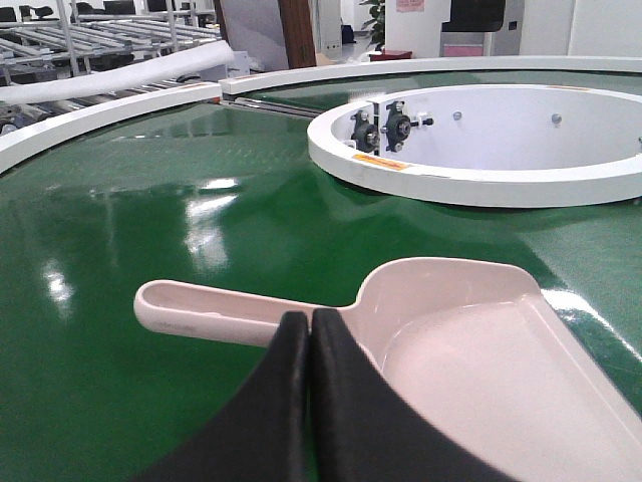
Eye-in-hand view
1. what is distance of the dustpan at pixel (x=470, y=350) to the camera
34.8 cm or so.
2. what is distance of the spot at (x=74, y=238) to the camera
55.9 cm or so.
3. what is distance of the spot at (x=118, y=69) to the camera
171.2 cm or so.
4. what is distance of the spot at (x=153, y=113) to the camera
118.4 cm or so.
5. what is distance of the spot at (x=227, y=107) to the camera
122.0 cm or so.
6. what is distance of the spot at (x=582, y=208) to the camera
54.8 cm or so.
